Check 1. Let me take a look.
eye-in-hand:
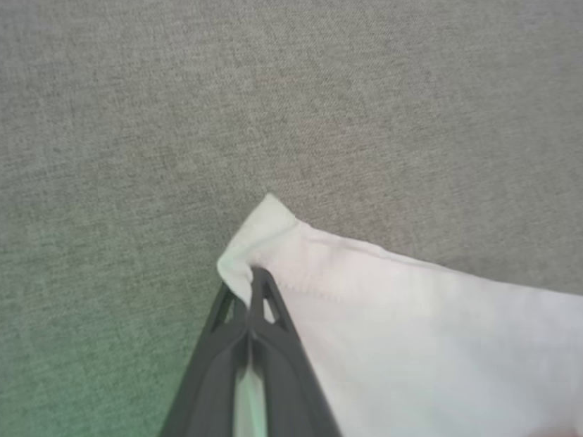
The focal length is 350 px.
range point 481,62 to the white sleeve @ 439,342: 12.3 centimetres.
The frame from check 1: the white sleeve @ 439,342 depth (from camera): 12.7 centimetres.
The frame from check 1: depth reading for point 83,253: 10.1 centimetres.
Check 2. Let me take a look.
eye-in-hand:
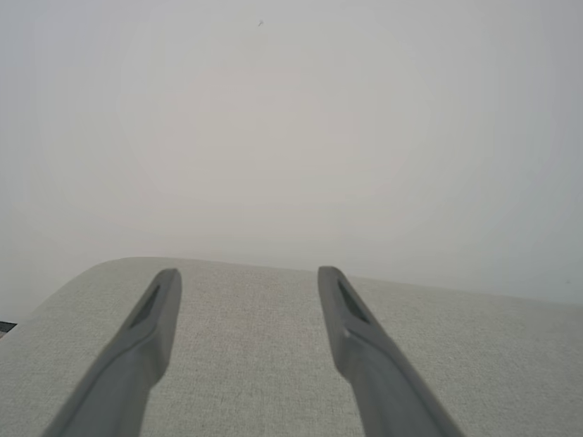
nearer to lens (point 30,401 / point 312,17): Point 30,401.
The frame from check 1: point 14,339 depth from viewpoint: 9.2 centimetres.
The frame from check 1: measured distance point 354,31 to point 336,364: 12.6 centimetres.
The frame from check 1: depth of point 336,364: 11.5 centimetres.
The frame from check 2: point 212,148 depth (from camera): 52.5 centimetres.
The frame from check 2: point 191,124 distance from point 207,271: 23.2 centimetres.
